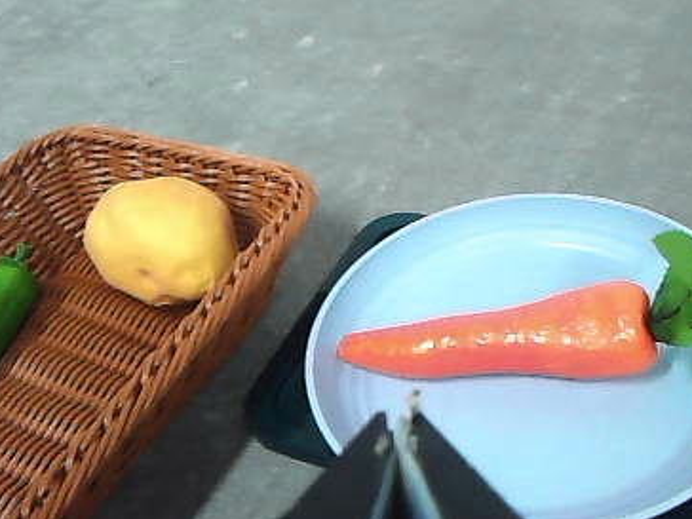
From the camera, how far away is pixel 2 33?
0.81m

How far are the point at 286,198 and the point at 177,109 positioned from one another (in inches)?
9.84

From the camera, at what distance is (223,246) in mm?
414

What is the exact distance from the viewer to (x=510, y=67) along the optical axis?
1.990 feet

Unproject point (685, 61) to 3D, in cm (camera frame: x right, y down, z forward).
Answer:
(22.8, -13.3, 56.8)

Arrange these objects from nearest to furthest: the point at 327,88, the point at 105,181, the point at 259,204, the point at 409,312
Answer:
the point at 409,312 < the point at 259,204 < the point at 105,181 < the point at 327,88

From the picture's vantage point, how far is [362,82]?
630 millimetres

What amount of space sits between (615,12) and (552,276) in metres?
0.30

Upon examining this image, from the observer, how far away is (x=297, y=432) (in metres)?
0.39

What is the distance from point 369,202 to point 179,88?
231 mm

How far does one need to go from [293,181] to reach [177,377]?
12.4 centimetres

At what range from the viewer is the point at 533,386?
1.238 ft

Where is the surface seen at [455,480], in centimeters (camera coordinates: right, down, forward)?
(1.3, 2.7, 10.3)

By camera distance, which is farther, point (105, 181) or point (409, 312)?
point (105, 181)

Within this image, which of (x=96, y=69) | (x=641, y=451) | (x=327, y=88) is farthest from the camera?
(x=96, y=69)

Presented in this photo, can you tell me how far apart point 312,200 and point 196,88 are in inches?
10.92

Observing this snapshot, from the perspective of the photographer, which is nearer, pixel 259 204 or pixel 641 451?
pixel 641 451

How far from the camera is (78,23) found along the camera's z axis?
802 millimetres

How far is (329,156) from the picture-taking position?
1.853 feet

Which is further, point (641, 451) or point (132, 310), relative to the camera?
point (132, 310)

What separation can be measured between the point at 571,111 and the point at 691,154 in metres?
0.09

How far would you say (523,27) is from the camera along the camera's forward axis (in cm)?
64.6

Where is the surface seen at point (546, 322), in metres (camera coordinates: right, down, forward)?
(0.086, 0.027, 0.364)
